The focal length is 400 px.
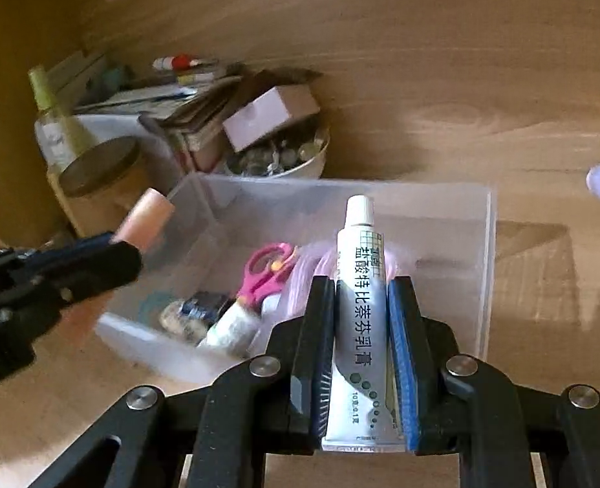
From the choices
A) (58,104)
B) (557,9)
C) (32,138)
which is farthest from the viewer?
(32,138)

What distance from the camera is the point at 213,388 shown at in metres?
0.079

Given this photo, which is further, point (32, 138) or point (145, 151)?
point (32, 138)

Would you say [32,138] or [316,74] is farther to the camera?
[32,138]

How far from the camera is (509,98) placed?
12.68 inches

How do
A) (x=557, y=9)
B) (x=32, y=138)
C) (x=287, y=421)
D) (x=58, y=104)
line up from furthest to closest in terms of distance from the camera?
(x=32, y=138)
(x=58, y=104)
(x=557, y=9)
(x=287, y=421)

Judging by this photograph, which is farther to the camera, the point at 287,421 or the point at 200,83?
the point at 200,83

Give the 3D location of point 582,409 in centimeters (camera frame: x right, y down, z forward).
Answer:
(5.4, 3.5, 6.0)

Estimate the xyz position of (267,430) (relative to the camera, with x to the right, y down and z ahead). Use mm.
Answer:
(-7, 37, 73)

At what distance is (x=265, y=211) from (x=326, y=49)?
174 millimetres

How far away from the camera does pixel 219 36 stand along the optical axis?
39.7 cm

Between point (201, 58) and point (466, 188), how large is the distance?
1.112 ft

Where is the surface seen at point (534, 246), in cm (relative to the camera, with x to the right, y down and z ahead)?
(19.3, 0.7, 29.1)

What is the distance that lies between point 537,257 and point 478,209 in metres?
0.081

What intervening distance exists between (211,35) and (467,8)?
0.278 meters

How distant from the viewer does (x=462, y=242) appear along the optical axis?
281mm

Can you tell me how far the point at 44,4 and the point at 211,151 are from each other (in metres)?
0.357

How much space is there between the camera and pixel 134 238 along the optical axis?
0.175m

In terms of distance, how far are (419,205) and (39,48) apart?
1.723 ft

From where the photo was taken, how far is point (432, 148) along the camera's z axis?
15.40 inches

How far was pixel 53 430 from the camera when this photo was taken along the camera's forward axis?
0.871ft

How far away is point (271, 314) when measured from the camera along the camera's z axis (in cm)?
29.6

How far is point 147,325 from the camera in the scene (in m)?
0.295
